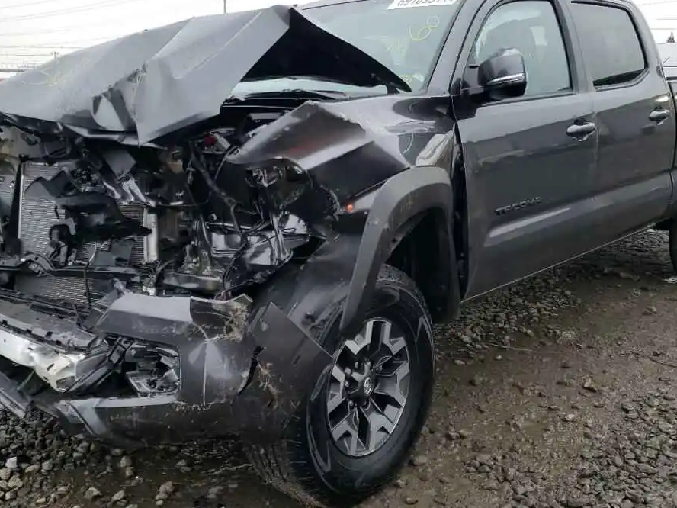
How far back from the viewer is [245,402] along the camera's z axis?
2266 millimetres

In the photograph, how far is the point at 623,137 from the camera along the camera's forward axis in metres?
4.06

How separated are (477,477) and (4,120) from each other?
2375mm

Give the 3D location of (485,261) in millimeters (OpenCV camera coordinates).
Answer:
(639, 31, 3222)

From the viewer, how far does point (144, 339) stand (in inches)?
89.2

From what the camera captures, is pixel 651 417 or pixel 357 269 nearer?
pixel 357 269

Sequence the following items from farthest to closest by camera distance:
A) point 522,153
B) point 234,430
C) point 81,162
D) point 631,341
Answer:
point 631,341 → point 522,153 → point 81,162 → point 234,430

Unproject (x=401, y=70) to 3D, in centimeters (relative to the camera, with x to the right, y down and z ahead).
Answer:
(27, -80, 322)

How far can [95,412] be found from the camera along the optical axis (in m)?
2.27

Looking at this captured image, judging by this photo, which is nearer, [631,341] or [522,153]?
[522,153]

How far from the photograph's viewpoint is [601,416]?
11.2 ft

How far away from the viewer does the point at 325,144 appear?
2.41 meters

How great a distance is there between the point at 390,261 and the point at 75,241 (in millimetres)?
1285

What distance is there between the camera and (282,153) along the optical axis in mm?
2338

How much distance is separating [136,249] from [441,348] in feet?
6.81

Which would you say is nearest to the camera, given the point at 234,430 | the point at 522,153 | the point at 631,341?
the point at 234,430

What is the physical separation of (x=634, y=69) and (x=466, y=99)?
1.93 metres

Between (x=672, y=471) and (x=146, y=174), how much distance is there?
7.58 ft

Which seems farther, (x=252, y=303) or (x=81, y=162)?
(x=81, y=162)

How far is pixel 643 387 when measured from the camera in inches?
146

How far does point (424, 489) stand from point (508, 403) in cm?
86

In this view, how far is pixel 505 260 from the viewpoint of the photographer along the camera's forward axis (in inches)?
132

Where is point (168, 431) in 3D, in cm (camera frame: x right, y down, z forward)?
(-53, 55, 228)
